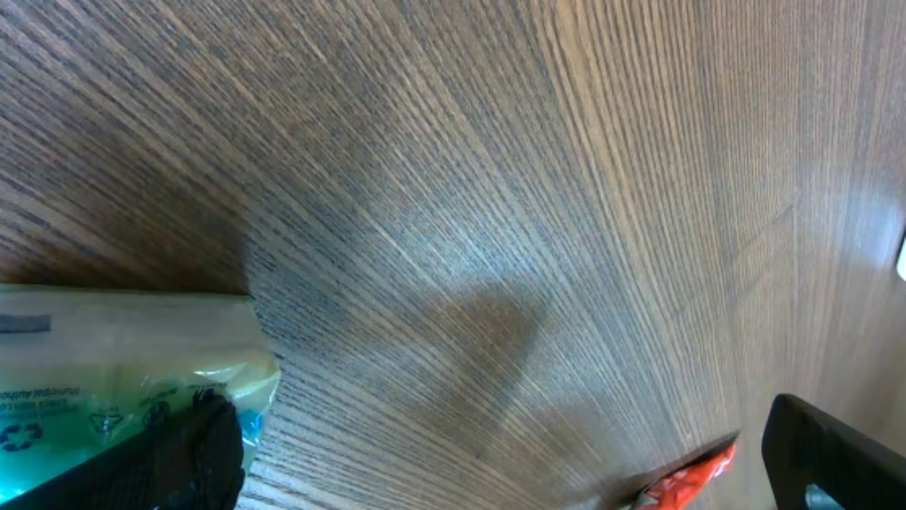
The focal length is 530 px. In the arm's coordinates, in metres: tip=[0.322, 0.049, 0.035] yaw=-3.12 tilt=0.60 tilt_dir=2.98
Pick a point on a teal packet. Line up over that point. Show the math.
Teal packet: at (103, 359)
Where the gripper would land: (384, 282)
Offset right in the picture ≈ -0.054 m
Offset up in the picture ≈ 0.019 m (measured in the arm's xy plane; from this camera angle, the point appears below the landing spot)
Picture right, in the arm's axes = (cos(yaw), sin(yaw)) = (cos(-3.12), sin(-3.12)) = (-1.000, -0.022)
Picture up, in the arm's axes = (-sin(yaw), cos(yaw)) = (0.022, -1.000)
Move = offset right · picture right + offset up · picture up = -0.054 · (-1.000, -0.022) + 0.019 · (0.022, -1.000) = (0.054, -0.018) m
New position = tip + move = (0.322, 0.049) + (0.054, -0.018) = (0.376, 0.031) m
Length of the move = √(0.054² + (-0.018)²) = 0.057 m
Already lined up (within 0.02 m)? 0.057 ≥ 0.02, so no
